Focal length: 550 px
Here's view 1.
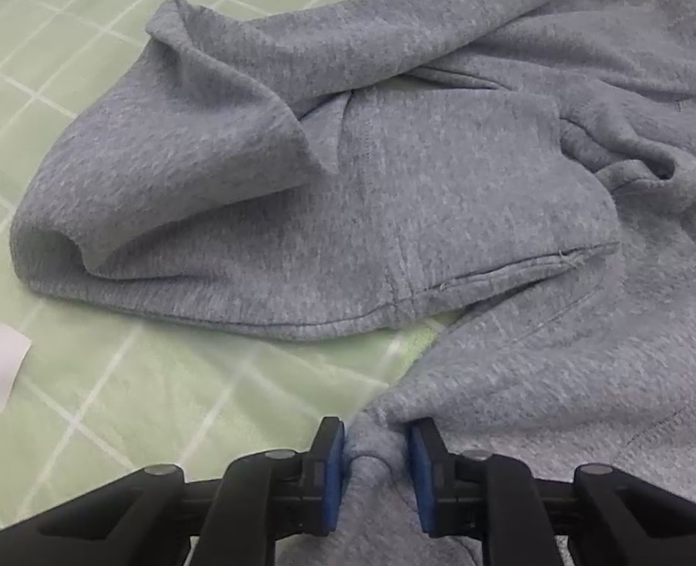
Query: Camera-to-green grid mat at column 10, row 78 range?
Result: 21.3 cm.
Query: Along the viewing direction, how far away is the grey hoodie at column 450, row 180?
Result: 18.5 cm.
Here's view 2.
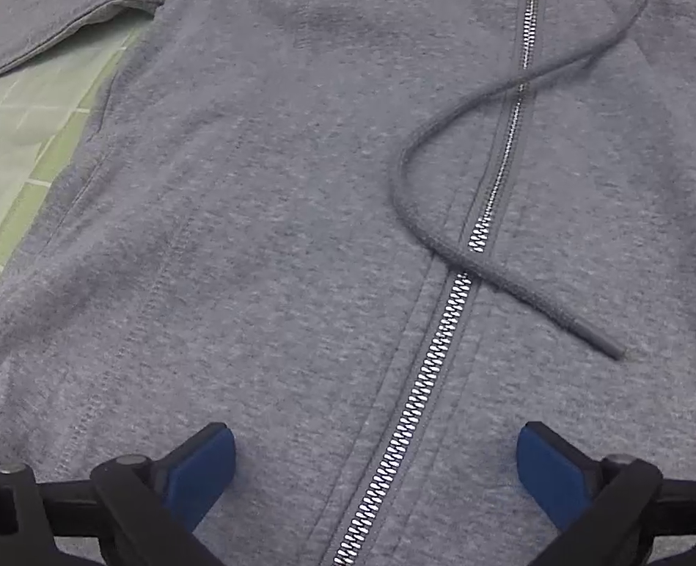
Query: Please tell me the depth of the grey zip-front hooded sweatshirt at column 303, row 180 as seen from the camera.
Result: 20.1 cm.
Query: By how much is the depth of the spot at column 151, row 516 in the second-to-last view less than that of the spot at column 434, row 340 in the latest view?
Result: 9.3 cm.
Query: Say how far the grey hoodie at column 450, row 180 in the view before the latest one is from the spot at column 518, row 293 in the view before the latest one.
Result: 4.5 cm.
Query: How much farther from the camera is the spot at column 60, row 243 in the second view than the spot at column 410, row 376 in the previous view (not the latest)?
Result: 4.7 cm.
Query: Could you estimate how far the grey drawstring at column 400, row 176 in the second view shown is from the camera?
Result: 19.2 cm.
